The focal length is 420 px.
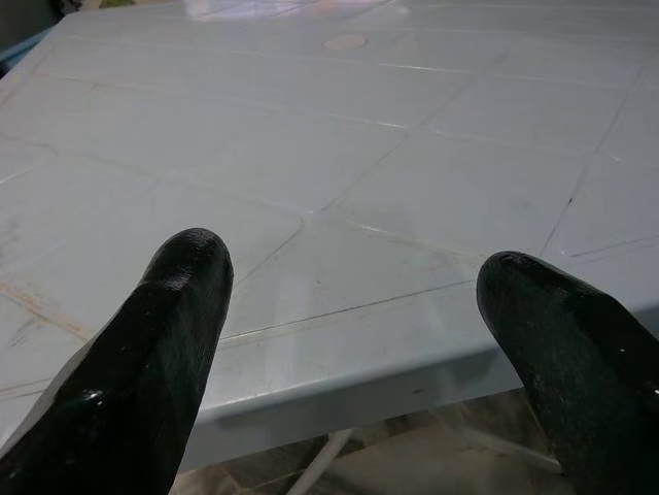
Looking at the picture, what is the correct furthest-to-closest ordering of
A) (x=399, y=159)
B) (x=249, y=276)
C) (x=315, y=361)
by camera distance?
(x=399, y=159)
(x=249, y=276)
(x=315, y=361)

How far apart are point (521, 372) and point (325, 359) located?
9.3cm

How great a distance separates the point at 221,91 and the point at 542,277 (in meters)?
0.369

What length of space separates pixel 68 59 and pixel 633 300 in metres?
0.627

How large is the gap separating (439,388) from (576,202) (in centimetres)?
13.1

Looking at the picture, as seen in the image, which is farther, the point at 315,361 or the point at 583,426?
the point at 315,361

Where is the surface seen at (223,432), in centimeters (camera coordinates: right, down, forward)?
(-4.1, 7.0, 16.1)

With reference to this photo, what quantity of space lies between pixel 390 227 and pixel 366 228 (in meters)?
0.013

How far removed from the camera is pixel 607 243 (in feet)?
0.652

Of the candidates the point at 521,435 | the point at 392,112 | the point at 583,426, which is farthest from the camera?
the point at 521,435

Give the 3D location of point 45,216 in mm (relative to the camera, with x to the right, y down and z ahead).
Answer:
(-184, -22, 267)

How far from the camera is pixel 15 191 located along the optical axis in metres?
0.294

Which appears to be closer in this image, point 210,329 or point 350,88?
point 210,329

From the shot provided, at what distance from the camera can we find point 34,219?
26.6cm

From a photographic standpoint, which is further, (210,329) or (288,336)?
(288,336)

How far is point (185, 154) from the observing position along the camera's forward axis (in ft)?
1.004

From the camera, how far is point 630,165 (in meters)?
0.243

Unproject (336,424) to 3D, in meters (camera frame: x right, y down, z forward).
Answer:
(0.002, 0.072, 0.171)

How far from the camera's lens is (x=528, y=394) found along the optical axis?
8.6 centimetres

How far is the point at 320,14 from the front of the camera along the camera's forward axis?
557mm

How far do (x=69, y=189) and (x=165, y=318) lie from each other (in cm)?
27.4

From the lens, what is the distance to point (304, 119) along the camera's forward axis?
12.89 inches

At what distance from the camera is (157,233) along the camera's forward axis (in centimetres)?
24.1
